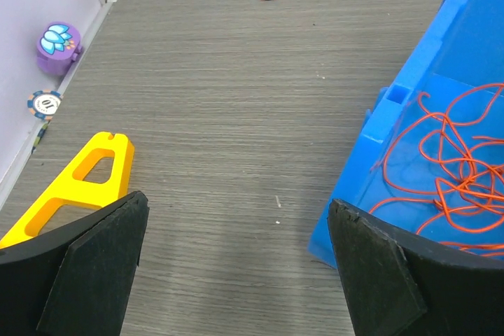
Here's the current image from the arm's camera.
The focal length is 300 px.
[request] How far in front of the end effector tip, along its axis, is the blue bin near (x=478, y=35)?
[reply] 0.157 meters
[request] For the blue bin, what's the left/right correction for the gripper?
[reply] 0.194 meters right
